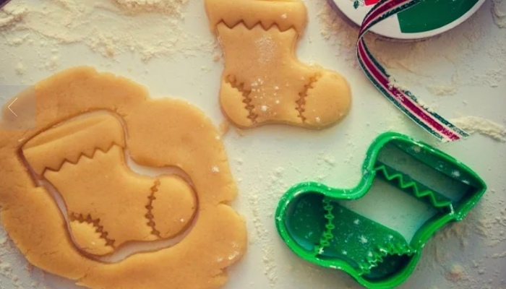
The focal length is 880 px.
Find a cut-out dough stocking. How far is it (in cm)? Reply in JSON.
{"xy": [108, 186], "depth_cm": 40.2}
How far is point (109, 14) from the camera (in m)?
0.410
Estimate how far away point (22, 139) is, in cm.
40.6
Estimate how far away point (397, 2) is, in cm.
40.0
